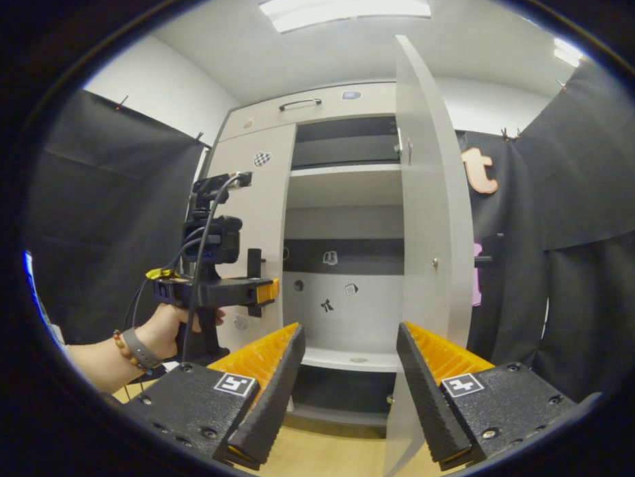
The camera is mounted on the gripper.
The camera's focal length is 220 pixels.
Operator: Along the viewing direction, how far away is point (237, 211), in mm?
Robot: 443 mm
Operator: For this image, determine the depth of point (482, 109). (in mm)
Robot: 755 mm
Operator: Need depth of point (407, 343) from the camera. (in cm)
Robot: 10.7 cm
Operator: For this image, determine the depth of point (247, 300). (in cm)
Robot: 26.0 cm
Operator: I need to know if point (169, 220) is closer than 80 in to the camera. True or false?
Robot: True
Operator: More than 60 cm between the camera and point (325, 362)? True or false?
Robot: False
